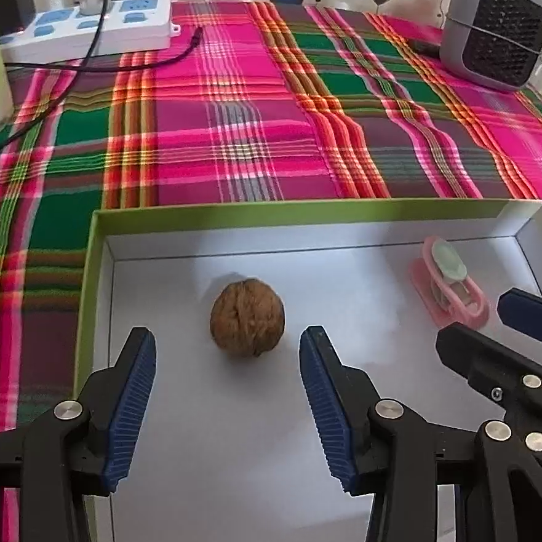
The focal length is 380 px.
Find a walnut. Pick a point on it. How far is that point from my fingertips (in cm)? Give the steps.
Where the fingertips would meet: at (225, 338), depth ≈ 13.1 cm
Walnut: at (247, 318), depth ≈ 13.4 cm
Ahead = object depth − fingertip depth = 13.4 − 13.1 = 0.3 cm
Right of the fingertips ≈ 0.8 cm
Down from the fingertips ≈ -0.7 cm
Total distance = √(ahead² + right² + down²) = √(0.3² + 0.8² + (-0.7)²) = 1.1 cm
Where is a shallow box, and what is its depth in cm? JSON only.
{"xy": [529, 225], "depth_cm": 17.6}
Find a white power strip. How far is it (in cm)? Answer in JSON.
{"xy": [140, 33], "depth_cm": 27.2}
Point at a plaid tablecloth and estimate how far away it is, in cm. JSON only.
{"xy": [227, 130], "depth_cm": 22.6}
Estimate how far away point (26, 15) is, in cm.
26.9
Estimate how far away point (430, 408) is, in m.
0.135
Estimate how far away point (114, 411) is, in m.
0.077
